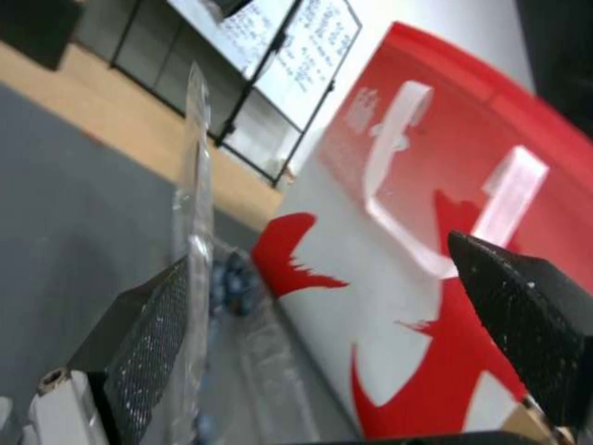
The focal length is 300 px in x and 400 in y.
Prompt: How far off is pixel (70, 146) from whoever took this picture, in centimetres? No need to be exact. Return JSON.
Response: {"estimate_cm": 30}

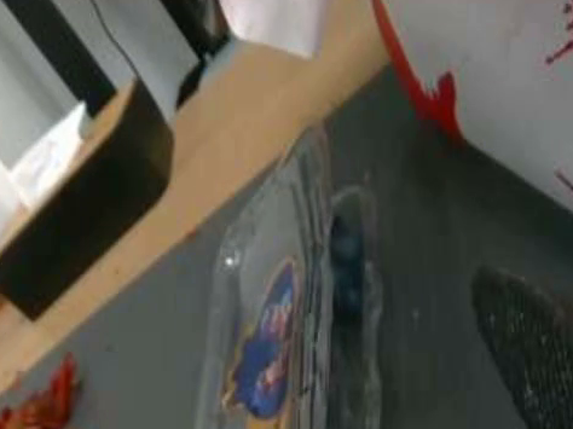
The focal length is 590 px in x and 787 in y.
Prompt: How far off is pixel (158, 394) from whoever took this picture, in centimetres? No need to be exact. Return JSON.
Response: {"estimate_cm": 40}

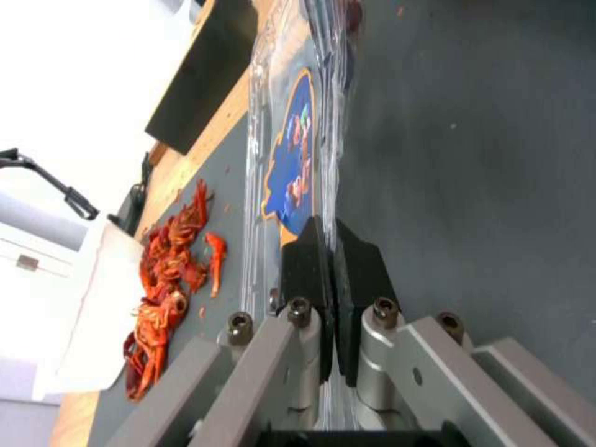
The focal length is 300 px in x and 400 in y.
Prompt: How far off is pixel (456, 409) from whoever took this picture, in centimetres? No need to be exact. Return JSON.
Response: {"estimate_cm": 6}

